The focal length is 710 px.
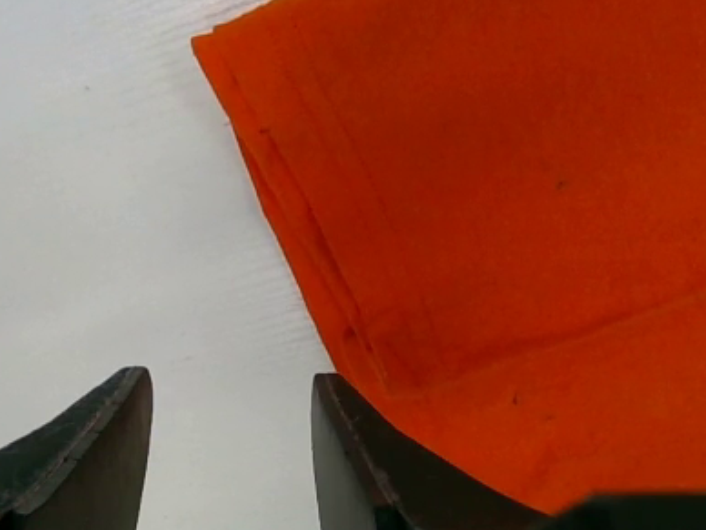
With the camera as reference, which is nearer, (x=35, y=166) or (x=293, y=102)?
(x=293, y=102)

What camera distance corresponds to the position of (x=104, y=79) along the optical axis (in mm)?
229

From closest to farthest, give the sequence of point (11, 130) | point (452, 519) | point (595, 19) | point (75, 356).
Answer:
point (452, 519) → point (595, 19) → point (11, 130) → point (75, 356)

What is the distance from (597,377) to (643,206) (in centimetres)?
5.8

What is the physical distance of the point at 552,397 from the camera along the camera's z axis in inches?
9.77

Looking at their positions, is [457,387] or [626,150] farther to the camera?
[457,387]

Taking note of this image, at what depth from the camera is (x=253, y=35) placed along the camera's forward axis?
21.2cm

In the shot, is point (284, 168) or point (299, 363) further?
point (299, 363)

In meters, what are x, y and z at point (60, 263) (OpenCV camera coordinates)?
(-0.109, -0.001, 0.254)

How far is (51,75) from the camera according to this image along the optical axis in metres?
0.230

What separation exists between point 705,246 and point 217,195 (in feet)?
0.497

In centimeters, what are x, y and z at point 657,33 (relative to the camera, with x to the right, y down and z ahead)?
(8.2, -6.2, 20.8)

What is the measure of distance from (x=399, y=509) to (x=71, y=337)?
0.720 ft

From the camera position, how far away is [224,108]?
0.218 metres

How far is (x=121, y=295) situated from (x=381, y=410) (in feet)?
0.341

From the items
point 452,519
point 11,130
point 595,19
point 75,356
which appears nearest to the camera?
point 452,519

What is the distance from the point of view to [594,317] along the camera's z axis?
237 mm

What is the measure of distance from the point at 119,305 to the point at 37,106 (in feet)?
0.250

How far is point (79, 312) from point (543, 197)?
0.169 m

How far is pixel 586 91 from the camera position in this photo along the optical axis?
0.214 m

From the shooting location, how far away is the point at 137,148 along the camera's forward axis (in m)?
0.236

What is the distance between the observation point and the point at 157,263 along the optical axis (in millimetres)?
250

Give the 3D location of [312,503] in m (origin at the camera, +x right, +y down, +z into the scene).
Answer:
(-0.016, 0.095, 0.280)
